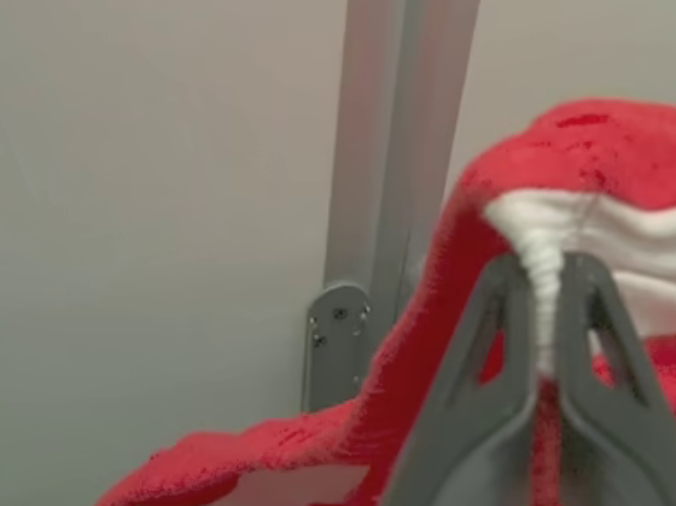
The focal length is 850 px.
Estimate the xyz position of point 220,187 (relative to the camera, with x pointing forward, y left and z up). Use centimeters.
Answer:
(40.8, 5.2, 3.2)

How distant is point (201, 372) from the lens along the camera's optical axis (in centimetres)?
46.7

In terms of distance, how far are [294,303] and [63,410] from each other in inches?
4.86

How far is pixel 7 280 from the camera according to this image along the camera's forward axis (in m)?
0.401

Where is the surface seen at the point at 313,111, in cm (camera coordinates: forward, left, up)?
(40.2, 1.0, 6.7)

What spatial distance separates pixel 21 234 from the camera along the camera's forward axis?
39.0cm

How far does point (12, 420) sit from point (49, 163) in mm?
141

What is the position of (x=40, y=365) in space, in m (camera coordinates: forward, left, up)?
(0.432, 0.137, -0.052)

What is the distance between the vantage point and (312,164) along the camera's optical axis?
0.418 m

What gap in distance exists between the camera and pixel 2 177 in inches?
14.70

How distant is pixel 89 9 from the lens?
0.346 meters

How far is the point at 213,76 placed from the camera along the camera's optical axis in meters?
0.376

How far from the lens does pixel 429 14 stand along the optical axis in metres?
0.397

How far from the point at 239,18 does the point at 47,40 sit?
2.91 inches

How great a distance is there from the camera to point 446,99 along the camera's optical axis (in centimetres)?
42.8
